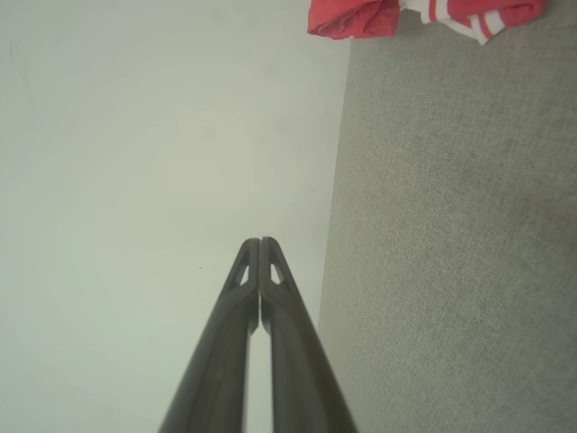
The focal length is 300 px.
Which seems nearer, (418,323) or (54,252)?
(418,323)

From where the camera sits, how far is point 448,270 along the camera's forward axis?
197 millimetres

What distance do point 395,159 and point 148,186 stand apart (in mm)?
461

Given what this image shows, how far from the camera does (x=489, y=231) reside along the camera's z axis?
16.8cm

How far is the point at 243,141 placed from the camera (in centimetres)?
55.1

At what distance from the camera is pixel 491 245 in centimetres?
16.6

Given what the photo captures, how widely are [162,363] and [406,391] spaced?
0.613 meters

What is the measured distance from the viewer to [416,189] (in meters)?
0.237

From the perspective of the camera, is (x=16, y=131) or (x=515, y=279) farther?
(x=16, y=131)

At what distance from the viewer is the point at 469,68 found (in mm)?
188

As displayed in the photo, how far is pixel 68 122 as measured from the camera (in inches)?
19.02

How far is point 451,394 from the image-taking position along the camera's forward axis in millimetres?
188

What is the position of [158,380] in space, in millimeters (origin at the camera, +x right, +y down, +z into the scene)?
(-318, 399, 669)

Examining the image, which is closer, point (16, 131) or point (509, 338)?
point (509, 338)

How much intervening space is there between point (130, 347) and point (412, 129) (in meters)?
0.705

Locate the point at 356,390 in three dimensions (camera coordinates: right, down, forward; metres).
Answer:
(0.081, 0.205, 0.337)

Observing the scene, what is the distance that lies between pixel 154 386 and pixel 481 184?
0.794 metres

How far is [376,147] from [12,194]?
2.043 feet

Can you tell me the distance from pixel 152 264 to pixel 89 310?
0.579 feet

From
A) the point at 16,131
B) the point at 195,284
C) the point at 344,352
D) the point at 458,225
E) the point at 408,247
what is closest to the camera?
the point at 458,225

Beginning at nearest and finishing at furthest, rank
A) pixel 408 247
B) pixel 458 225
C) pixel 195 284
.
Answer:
pixel 458 225
pixel 408 247
pixel 195 284

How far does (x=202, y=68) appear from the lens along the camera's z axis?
507 mm

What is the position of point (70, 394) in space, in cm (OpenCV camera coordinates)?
(-54.4, 44.1, 65.7)
